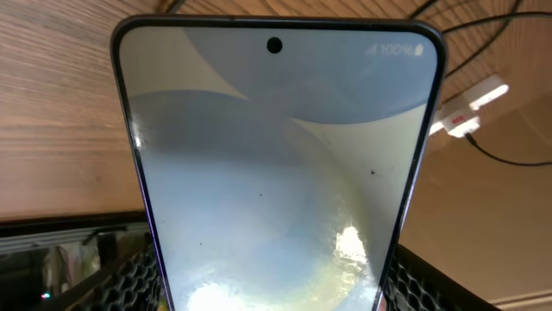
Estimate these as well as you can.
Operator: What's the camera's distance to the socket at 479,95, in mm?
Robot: Close to 452 millimetres.
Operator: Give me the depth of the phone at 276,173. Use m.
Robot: Its depth is about 0.07 metres.
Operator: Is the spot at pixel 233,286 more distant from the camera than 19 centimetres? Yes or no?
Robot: No.
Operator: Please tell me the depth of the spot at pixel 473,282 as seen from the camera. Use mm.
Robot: It's roughly 783 millimetres from the lens.
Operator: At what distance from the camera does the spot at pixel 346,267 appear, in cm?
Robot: It's about 9 centimetres away.
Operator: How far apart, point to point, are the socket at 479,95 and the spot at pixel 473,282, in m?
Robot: Somewhere around 0.61 metres.
